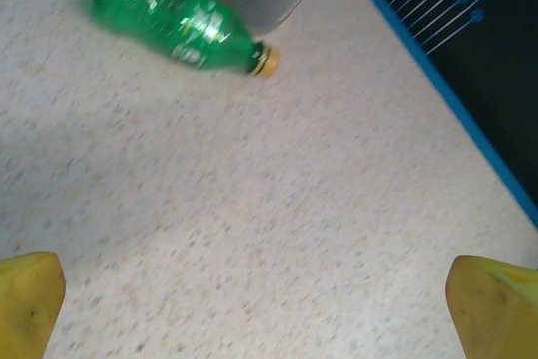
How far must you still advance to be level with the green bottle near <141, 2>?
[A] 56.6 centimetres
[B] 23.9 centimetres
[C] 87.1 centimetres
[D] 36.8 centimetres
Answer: B
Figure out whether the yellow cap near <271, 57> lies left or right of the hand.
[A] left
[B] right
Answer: B
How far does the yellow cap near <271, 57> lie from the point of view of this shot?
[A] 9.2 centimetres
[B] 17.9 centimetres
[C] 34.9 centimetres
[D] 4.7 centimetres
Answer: C
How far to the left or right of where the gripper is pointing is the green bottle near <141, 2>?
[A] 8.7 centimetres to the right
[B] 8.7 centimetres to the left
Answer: B
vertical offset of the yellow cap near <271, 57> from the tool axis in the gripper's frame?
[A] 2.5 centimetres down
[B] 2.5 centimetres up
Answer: A
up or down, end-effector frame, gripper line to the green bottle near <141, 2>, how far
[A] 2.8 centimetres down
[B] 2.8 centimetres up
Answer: B
